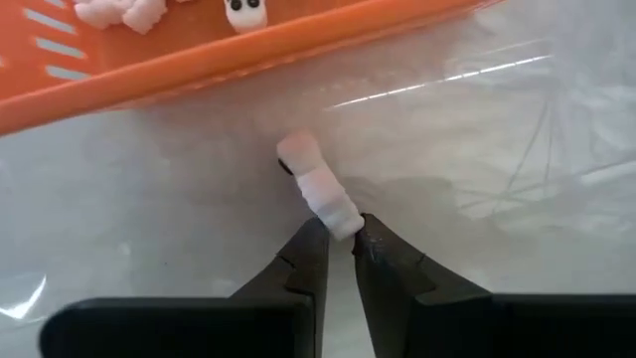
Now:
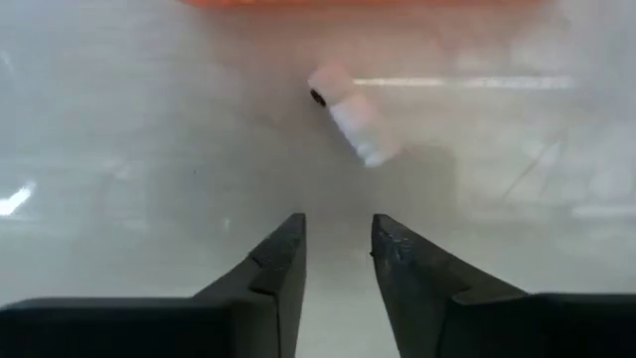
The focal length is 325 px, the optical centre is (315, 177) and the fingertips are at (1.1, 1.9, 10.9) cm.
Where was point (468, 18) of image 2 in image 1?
[395, 52]
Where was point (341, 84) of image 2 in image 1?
[308, 156]
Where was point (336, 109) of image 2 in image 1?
[302, 182]
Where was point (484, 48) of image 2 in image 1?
[419, 75]
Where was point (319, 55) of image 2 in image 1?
[279, 126]
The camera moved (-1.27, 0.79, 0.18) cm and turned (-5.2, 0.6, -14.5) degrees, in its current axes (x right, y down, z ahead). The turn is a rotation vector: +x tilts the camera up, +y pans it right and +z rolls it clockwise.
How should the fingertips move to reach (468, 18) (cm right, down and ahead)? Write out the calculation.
In image 1: (395, 52)
Lens distortion: small
Without the rotation = (395, 52) rotated by (5.2, -0.6, 14.5) degrees = (428, 42)
Parallax in x = 428 - 468 = -40 px
Pixels from centre = 428 - 315 = 113 px
Depth = (focal length * move right - pixels from centre * move ahead) / parallax = (325 * (-1.27) - 113 * 0.18) / (-40) = (-412.75 - 20.34) / (-40) = -433.09 / (-40) = 10.8 cm
Right of the camera ~ 5.2 cm
Down from the camera ~ -5.4 cm
From the fingertips = (right, down, depth) - fingertips = (5.2, -5.4, 10.8) - (1.1, 1.9, 10.9) = (4.1, -7.3, -0.1) cm
If I closed now, would that point be between the fingertips? no
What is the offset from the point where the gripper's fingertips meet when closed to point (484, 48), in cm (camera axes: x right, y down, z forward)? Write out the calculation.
In image 1: (419, 75)
Lens distortion: small
Without the rotation = (419, 75) rotated by (5.2, -0.6, 14.5) degrees = (445, 72)
Parallax in x = 445 - 484 = -39 px
Pixels from centre = 445 - 315 = 130 px
Depth = (focal length * move right - pixels from centre * move ahead) / parallax = (325 * (-1.27) - 130 * 0.18) / (-39) = (-412.75 - 23.4) / (-39) = -436.15 / (-39) = 11.2 cm
Right of the camera = (x - centre x) * depth / focal length = (484 - 315) * 11.2 / 325 = 5.8 cm
Down from the camera = (y - centre y) * depth / focal length = (48 - 177) * 11.2 / 325 = -4.4 cm
From the fingertips = (right, down, depth) - fingertips = (5.8, -4.4, 11.2) - (1.1, 1.9, 10.9) = (4.7, -6.3, 0.3) cm
If I closed now, would that point be between the fingertips? no
